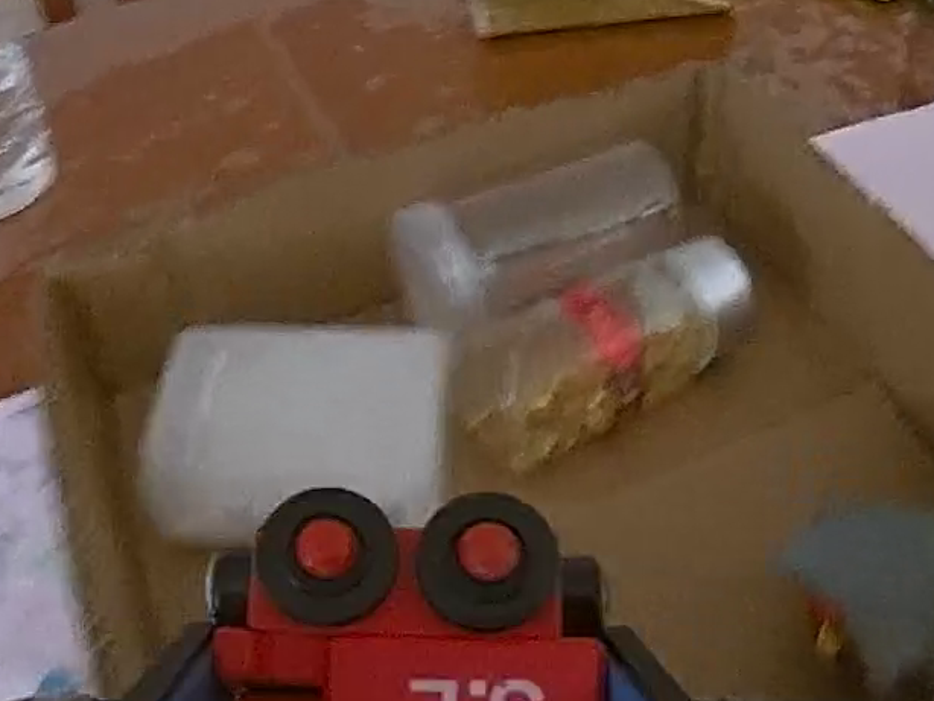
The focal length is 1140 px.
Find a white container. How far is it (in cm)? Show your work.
Location: (259, 412)
Opposite edges: (143, 436), (443, 436)
Size in pixels = 443 - 143 = 300 px
True size ≈ 8.4 cm
Distance = focal length * true size / size in pixels = 1140 * 8.4 / 300 = 31.9 cm
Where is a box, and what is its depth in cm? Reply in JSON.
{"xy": [867, 379], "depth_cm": 35.4}
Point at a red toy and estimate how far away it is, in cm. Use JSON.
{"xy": [411, 680], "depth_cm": 13.2}
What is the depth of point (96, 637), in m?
0.253
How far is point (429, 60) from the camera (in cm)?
54.4
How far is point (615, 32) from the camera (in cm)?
54.7
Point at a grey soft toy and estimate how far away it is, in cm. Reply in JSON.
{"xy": [901, 584], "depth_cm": 26.0}
